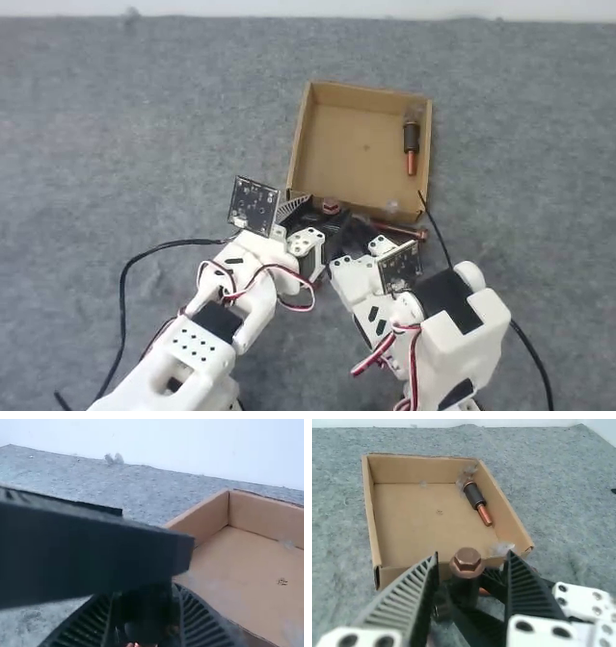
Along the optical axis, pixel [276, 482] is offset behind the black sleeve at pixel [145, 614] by two hundred seventy-nine millimetres.
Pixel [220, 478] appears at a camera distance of four hundred twenty-nine millimetres.
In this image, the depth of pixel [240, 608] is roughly two hundred one millimetres.
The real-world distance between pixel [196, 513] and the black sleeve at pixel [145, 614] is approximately one hundred fifty-four millimetres.
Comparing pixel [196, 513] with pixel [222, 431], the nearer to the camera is pixel [196, 513].
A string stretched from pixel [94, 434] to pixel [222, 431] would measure two hundred thirty-three millimetres.
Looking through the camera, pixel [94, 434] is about five hundred nine millimetres away.
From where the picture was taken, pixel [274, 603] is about two hundred four millimetres away.
